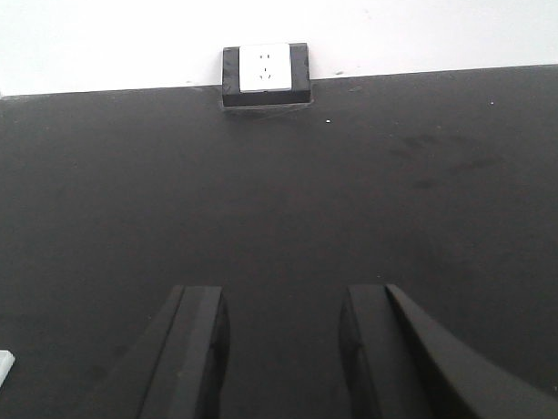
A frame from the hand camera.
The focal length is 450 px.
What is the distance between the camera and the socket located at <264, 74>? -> ~735 mm
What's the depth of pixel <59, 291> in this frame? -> ~464 mm
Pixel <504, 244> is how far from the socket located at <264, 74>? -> ~452 mm
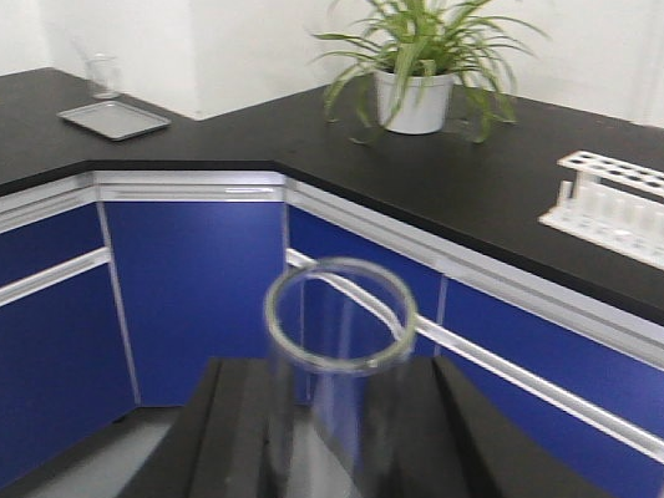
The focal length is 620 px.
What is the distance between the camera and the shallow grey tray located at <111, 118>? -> ~1363 mm
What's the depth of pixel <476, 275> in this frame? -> ~992 mm
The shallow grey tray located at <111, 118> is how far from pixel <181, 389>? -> ~661 mm
